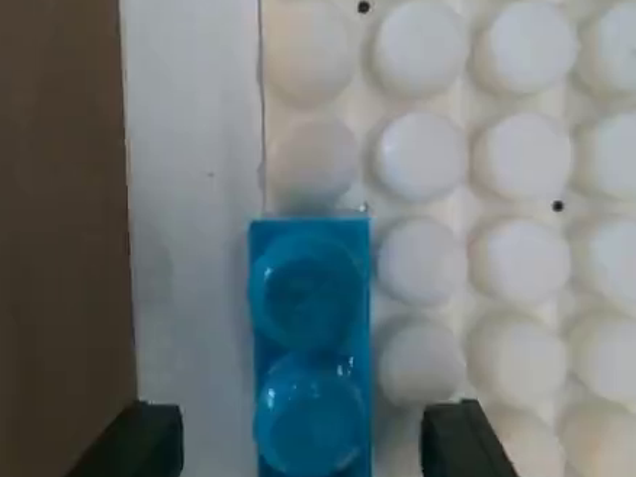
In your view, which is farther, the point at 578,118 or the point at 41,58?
the point at 41,58

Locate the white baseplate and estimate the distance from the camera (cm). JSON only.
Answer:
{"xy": [569, 144], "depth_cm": 16.1}

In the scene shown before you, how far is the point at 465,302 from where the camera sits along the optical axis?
0.561 feet

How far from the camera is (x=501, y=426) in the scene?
172 millimetres

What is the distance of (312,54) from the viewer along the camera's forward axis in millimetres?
160

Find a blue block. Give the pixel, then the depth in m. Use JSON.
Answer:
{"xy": [310, 379], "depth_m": 0.130}

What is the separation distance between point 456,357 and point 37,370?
5.68 inches

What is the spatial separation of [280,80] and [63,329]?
0.378ft

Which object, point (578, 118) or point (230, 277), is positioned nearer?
point (578, 118)

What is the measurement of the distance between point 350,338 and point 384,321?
0.04 metres

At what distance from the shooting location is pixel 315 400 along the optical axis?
129 millimetres

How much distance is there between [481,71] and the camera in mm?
163

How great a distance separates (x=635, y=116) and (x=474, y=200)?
5.2 centimetres

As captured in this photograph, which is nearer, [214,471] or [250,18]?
[250,18]

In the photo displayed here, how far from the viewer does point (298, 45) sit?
0.523 ft

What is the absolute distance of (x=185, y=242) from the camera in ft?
0.61

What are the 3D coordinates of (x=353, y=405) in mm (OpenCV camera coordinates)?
(8, 39, 130)

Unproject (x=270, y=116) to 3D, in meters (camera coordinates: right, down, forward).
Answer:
(-0.014, -0.037, 0.173)

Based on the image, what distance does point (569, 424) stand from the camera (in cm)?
17.5
